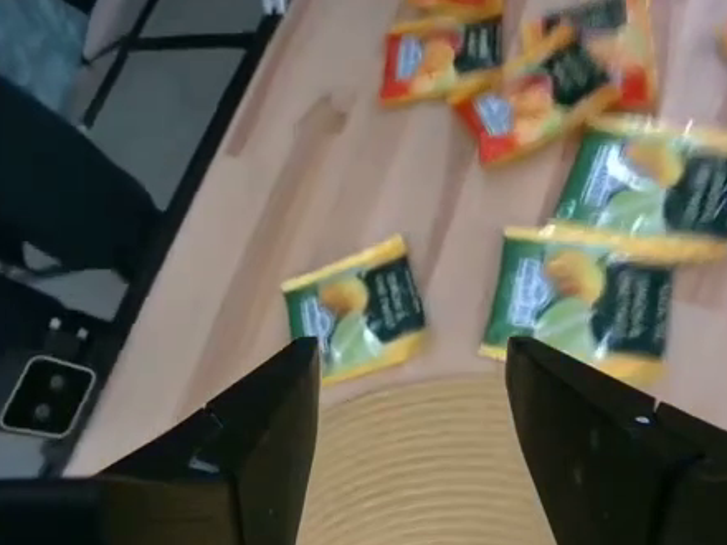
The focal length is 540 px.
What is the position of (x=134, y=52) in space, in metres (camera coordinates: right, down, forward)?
(-0.805, -0.777, 1.895)

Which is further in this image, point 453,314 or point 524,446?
point 453,314

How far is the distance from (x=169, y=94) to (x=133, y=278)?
4.966ft

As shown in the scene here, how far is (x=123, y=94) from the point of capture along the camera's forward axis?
180.7cm

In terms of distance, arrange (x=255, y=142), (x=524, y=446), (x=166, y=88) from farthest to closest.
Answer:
(x=166, y=88)
(x=255, y=142)
(x=524, y=446)

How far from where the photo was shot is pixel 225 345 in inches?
12.35

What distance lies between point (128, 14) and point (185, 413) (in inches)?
85.65

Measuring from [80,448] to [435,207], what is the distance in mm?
257

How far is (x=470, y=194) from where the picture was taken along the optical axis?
0.946ft

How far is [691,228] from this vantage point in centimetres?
23.4

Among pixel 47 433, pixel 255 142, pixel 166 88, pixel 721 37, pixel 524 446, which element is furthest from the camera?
pixel 166 88

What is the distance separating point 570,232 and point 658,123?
0.070 metres

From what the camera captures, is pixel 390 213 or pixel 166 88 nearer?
pixel 390 213

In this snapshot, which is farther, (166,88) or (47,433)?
(166,88)

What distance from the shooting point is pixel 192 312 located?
33.5 centimetres

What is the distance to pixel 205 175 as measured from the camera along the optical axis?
0.380 m

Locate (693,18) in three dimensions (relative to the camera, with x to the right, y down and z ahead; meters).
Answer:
(0.171, -0.131, 0.273)

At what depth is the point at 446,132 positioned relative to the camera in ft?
1.017

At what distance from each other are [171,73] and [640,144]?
177.2 cm

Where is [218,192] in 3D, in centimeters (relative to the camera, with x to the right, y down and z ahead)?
(-9.8, -5.5, 36.8)

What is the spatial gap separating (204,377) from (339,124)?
0.582 feet

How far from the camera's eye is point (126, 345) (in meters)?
0.346

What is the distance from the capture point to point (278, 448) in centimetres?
7.5
